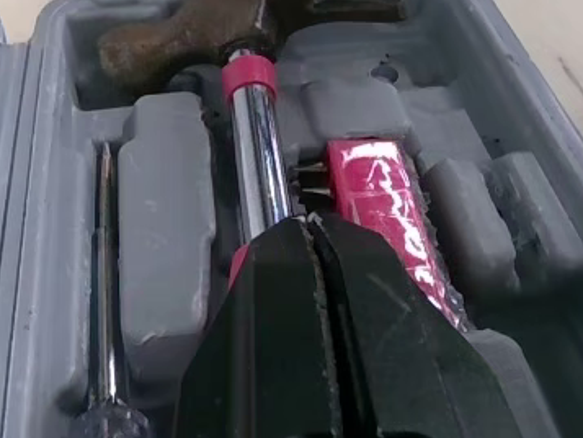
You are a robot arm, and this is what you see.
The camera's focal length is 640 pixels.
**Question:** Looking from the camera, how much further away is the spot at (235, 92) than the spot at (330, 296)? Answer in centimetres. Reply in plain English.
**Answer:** About 5.7cm.

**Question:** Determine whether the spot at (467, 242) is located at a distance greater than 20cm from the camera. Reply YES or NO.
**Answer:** NO.

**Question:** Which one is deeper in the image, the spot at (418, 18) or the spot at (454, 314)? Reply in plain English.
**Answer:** The spot at (418, 18).

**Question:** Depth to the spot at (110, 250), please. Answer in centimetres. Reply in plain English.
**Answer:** Estimated at 12.2cm.

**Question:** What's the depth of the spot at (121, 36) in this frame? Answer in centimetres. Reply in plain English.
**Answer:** The depth is 14.7cm.

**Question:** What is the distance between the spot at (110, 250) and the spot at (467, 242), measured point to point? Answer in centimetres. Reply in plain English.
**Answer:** ~7.0cm

